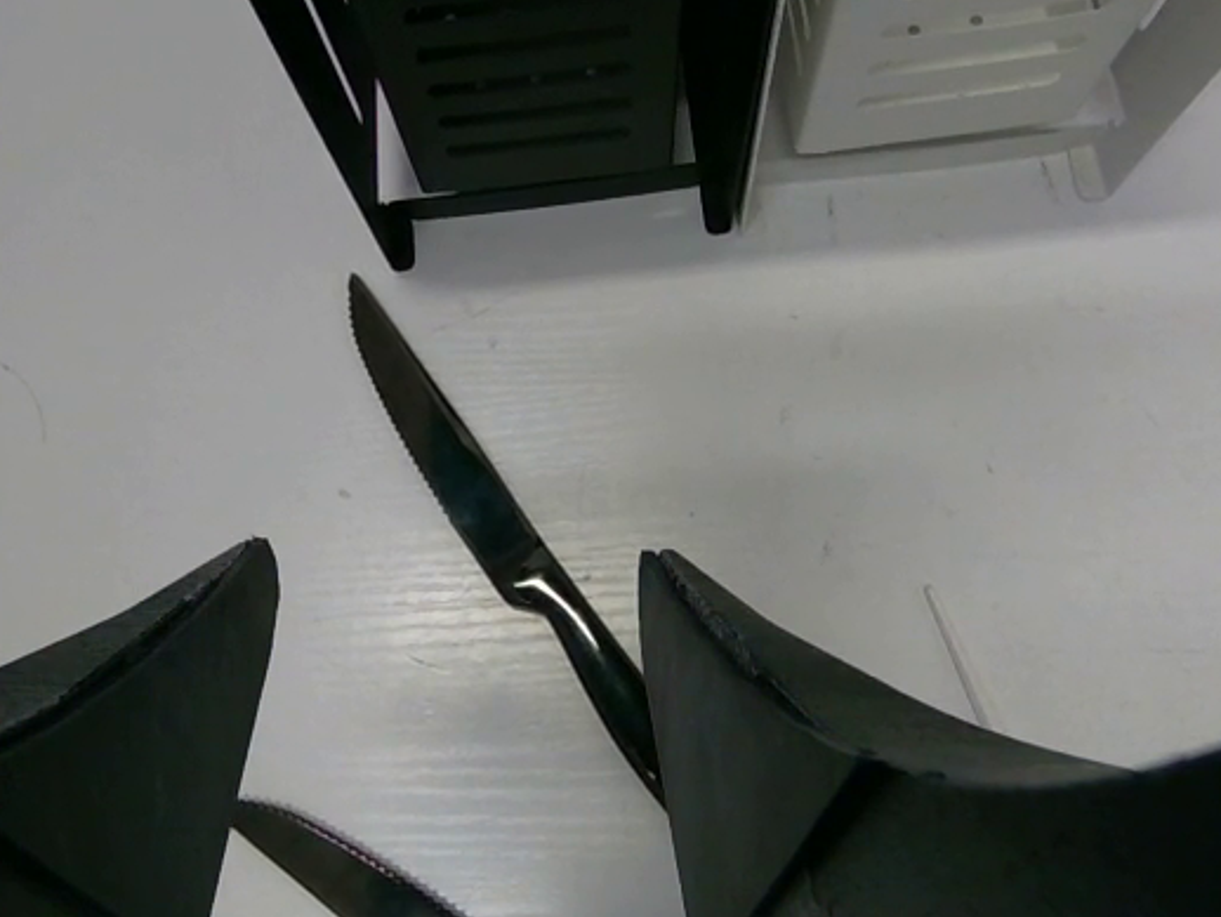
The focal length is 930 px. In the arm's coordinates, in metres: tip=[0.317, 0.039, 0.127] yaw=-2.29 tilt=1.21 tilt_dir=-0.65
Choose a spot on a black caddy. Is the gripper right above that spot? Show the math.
Black caddy: at (517, 27)
Spot straight below the gripper: (538, 650)
Offset right in the picture ≈ 0.006 m (measured in the arm's xy plane; from this camera angle, the point appears left of the landing spot)
Offset up in the picture ≈ 0.129 m
Picture right, in the arm's axes = (cos(yaw), sin(yaw)) = (cos(-2.29), sin(-2.29)) = (-0.659, -0.752)
Picture up, in the arm's axes = (-sin(yaw), cos(yaw)) = (0.752, -0.659)
Move = offset right × picture right + offset up × picture up = 0.006 × (-0.659, -0.752) + 0.129 × (0.752, -0.659) = (0.093, -0.090) m
Target = tip + move = (0.317, 0.039) + (0.093, -0.090) = (0.410, -0.051) m
Length of the move = √(0.093² + (-0.090)²) = 0.129 m
Lined up (within 0.02 m)? 0.129 ≥ 0.02, so no
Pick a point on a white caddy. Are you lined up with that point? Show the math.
White caddy: at (988, 3)
Spot straight below the gripper: (538, 650)
Offset right in the picture ≈ 0.112 m
Offset up in the picture ≈ 0.134 m
Picture right, in the arm's axes = (cos(yaw), sin(yaw)) = (cos(-2.29), sin(-2.29)) = (-0.659, -0.752)
Picture up, in the arm's axes = (-sin(yaw), cos(yaw)) = (0.752, -0.659)
Move = offset right × picture right + offset up × picture up = 0.112 × (-0.659, -0.752) + 0.134 × (0.752, -0.659) = (0.027, -0.173) m
Target = tip + move = (0.317, 0.039) + (0.027, -0.173) = (0.344, -0.134) m
Length of the move = √(0.027² + (-0.173)²) = 0.175 m
Lined up (within 0.02 m)? 0.175 ≥ 0.02, so no
